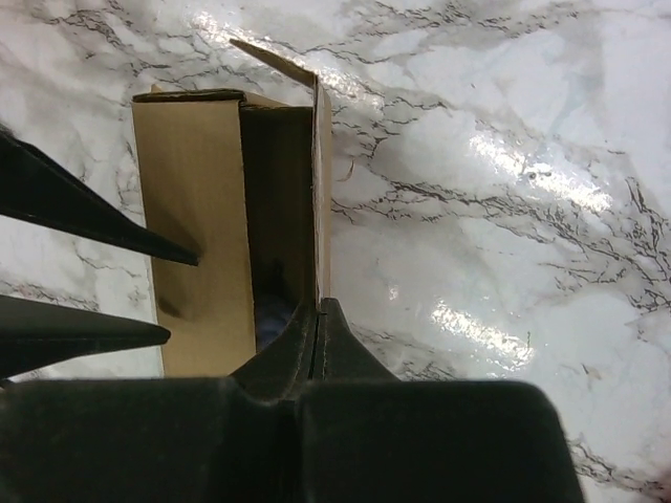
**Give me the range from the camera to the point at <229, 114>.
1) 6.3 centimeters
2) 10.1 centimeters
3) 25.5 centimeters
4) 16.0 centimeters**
4) 16.0 centimeters

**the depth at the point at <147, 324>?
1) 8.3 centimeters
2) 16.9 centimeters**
2) 16.9 centimeters

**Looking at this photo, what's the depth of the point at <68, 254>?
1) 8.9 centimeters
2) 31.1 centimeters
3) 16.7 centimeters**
2) 31.1 centimeters

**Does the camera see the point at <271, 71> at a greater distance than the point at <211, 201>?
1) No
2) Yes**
2) Yes

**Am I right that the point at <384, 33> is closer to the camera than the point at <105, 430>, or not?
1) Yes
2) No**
2) No

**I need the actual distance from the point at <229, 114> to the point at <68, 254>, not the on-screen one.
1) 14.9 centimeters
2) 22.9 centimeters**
2) 22.9 centimeters

